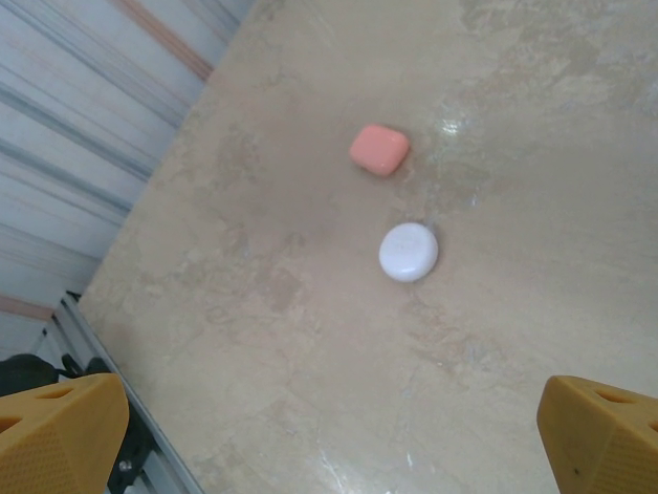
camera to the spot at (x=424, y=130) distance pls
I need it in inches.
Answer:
about 15.5 in
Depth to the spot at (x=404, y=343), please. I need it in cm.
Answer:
about 32.4 cm
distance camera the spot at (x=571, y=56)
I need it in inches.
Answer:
about 13.2 in
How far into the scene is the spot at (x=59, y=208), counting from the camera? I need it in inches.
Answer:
about 27.1 in
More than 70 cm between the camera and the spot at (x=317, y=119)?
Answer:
no
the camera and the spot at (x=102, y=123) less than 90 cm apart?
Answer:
yes
